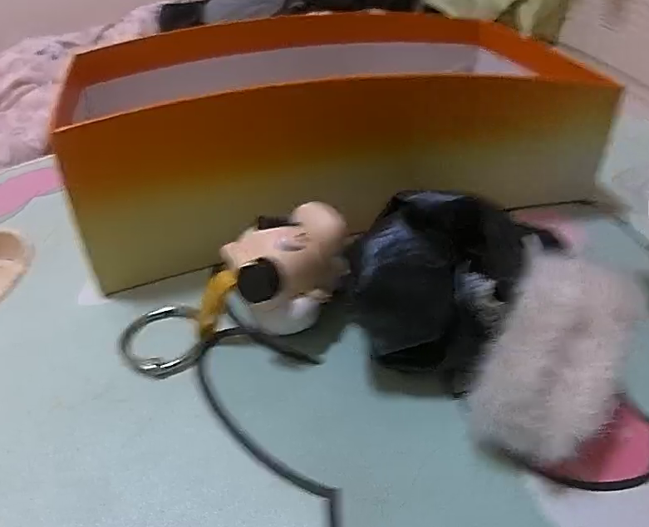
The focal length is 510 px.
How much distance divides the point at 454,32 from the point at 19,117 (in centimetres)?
55.8

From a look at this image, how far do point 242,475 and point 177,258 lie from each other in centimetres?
8.9

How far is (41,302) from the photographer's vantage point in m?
0.18

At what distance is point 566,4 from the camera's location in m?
0.96

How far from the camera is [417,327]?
13.0 cm

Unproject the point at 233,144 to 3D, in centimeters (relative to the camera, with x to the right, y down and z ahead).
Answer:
(-2.9, -3.9, 16.2)

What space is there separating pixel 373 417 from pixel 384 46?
23.1cm

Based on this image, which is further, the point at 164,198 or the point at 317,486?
the point at 164,198

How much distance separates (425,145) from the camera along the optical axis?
188 millimetres

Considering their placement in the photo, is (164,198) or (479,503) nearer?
(479,503)

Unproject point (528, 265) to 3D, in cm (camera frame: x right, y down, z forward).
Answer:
(5.5, -0.1, 13.1)

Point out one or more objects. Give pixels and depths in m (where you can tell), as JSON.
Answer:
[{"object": "metal ring", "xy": [157, 337]}, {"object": "beige plush keychain", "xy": [288, 258], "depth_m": 0.143}, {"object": "box", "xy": [332, 155], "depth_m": 0.177}, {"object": "dark bundled cloth", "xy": [431, 273], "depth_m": 0.129}]

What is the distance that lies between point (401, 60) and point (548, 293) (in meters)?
0.22

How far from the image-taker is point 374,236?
0.439 ft

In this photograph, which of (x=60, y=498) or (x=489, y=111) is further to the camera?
(x=489, y=111)

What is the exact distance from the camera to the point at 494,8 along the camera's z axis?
3.344ft

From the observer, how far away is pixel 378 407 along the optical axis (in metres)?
0.14

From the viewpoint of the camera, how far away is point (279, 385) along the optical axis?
145 mm
